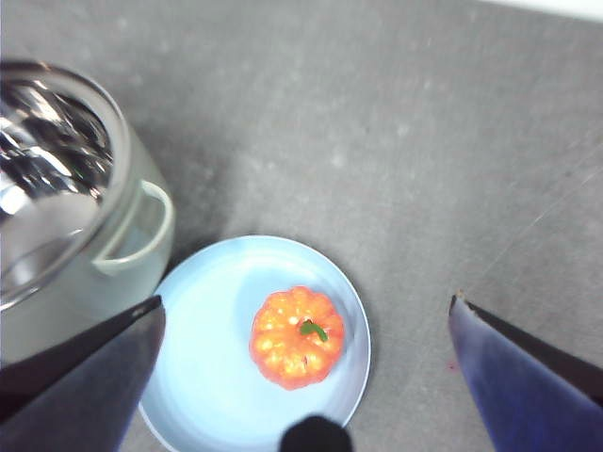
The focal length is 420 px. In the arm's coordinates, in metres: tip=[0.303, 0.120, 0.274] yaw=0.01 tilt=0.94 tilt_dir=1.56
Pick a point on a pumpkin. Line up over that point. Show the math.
Pumpkin: pixel (297, 335)
Where the gripper would land: (296, 424)
Gap right in the picture ≈ -0.001 m
Gap up in the picture ≈ 0.056 m
Picture right, in the arm's axes = (cos(yaw), sin(yaw)) = (cos(0.01), sin(0.01)) = (1.000, 0.010)
Picture up, in the arm's axes = (-sin(yaw), cos(yaw)) = (-0.010, 1.000)
Move = gap right * picture right + gap up * picture up = -0.001 * (1.000, 0.010) + 0.056 * (-0.010, 1.000) = (-0.002, 0.056) m
New position = tip + move = (0.303, 0.120) + (-0.002, 0.056) = (0.301, 0.176) m
Distance to move = sqrt((-0.002)^2 + 0.056^2) = 0.056 m
Lined up before the move (within 0.02 m)? 0.056 >= 0.02, so no
